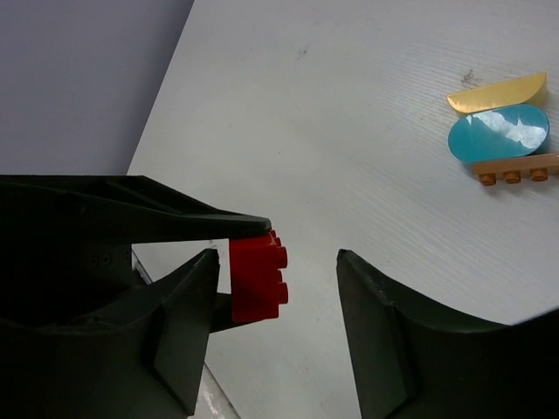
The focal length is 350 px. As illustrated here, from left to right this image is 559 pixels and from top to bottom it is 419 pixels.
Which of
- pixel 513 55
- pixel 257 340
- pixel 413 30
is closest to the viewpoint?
pixel 513 55

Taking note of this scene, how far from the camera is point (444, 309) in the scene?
8.1 centimetres

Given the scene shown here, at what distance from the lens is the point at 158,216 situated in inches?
5.27

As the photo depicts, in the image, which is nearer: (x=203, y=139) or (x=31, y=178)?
(x=31, y=178)

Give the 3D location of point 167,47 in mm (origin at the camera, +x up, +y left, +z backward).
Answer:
(298, 202, -633)

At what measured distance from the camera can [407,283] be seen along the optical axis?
305 millimetres

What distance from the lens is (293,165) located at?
40.1 centimetres

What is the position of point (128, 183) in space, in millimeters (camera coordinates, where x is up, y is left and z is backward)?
(12, 71, -166)

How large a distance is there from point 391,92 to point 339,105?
0.189 ft

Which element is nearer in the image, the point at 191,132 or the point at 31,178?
the point at 31,178

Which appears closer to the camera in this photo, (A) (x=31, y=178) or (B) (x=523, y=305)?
(A) (x=31, y=178)

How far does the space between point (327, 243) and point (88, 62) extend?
506 millimetres

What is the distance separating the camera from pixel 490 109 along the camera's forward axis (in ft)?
0.822

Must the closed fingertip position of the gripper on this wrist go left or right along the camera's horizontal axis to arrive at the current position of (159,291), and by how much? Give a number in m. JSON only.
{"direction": "left", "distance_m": 0.033}

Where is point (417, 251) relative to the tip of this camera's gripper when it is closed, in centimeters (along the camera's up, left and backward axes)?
(-1.8, -12.4, -15.3)

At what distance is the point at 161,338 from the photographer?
0.081m

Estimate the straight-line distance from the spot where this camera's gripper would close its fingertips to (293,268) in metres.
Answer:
0.242

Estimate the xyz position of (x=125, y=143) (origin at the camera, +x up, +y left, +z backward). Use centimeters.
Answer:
(12.8, 30.0, -68.1)

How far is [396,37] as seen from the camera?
335 mm

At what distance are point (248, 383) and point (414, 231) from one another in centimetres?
26.8

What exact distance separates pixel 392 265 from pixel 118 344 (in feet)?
0.949

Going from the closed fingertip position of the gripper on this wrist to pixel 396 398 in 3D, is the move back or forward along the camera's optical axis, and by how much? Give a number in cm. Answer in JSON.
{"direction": "back", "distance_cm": 7.6}

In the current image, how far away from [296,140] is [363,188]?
0.105m

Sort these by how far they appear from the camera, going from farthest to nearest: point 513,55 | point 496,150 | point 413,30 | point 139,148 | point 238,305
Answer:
point 139,148, point 413,30, point 513,55, point 496,150, point 238,305

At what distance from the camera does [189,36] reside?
1.869ft

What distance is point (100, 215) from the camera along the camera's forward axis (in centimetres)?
12.5

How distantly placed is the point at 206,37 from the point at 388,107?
344 mm
